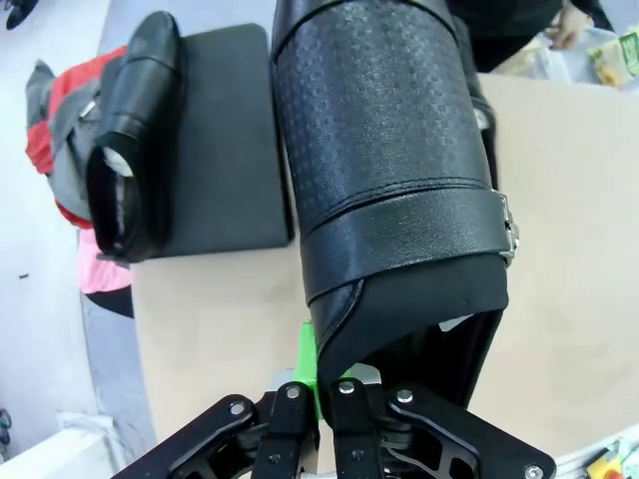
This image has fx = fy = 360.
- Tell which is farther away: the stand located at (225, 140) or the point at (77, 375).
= point at (77, 375)
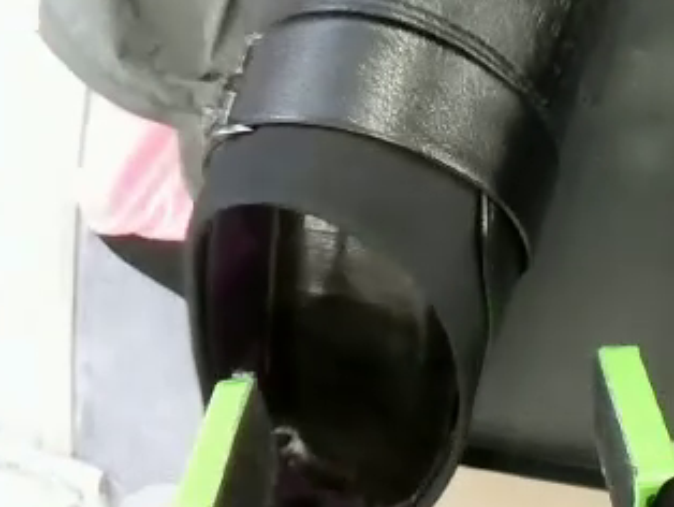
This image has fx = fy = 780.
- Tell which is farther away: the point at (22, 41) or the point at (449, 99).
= point at (22, 41)
